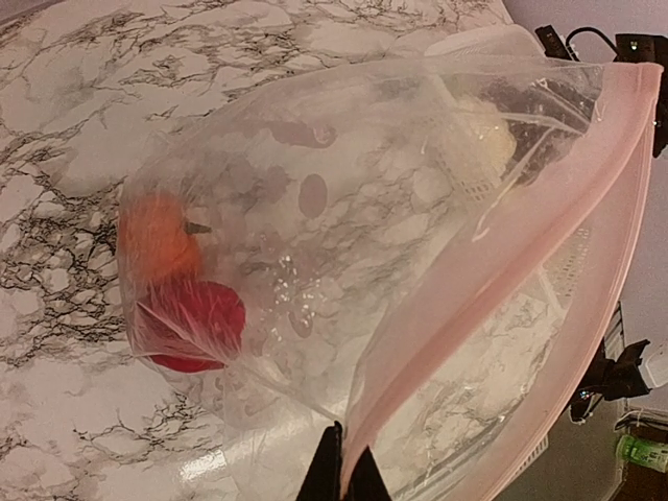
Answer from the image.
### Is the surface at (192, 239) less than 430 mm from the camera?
yes

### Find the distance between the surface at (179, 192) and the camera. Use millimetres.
292

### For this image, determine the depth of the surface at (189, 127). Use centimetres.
31.4

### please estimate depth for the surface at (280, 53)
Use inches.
14.1

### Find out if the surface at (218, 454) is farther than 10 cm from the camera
yes

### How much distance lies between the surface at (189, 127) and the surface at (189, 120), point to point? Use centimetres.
0.8

